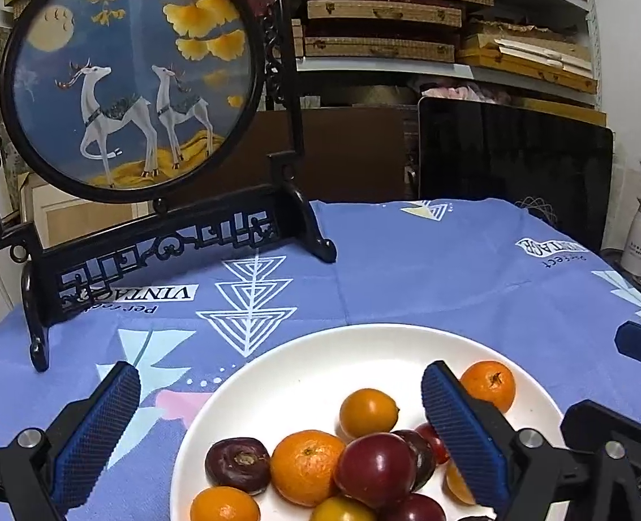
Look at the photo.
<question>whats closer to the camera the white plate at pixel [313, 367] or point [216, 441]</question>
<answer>I'd say point [216, 441].</answer>
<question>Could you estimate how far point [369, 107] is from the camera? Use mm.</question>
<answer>It's roughly 1062 millimeters from the lens.</answer>
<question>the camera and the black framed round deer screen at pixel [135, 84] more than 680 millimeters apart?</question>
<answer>no</answer>
